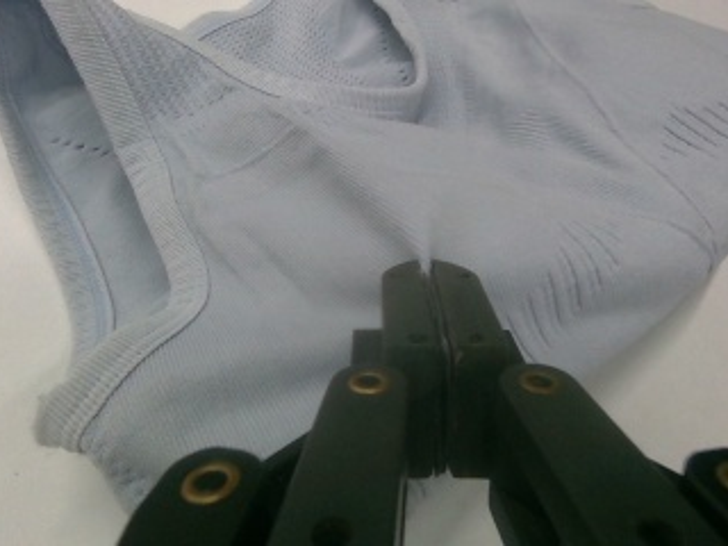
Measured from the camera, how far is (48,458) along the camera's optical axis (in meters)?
0.144

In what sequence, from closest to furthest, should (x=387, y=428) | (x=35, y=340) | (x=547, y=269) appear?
(x=387, y=428)
(x=547, y=269)
(x=35, y=340)

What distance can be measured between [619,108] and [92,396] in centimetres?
19.2

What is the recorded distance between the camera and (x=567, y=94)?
0.627 ft

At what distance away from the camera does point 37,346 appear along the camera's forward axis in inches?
6.30

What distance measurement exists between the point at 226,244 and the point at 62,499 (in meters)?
0.085

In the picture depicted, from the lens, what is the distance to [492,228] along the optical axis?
143 millimetres

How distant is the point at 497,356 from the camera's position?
77 mm

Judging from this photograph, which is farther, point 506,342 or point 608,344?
point 608,344

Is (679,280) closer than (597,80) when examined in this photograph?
Yes

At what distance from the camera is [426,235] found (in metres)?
0.139

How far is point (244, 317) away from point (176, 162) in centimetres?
7.5

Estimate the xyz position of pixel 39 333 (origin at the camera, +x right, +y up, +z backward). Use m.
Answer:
(-0.105, -0.020, -0.162)

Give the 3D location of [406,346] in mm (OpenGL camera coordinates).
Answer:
(7, -12, -81)

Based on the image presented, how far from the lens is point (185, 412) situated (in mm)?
109

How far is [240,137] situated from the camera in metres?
0.180

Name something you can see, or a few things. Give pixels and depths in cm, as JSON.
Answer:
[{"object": "fabric", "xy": [431, 244], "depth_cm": 13.7}]

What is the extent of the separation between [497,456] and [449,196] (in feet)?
0.315
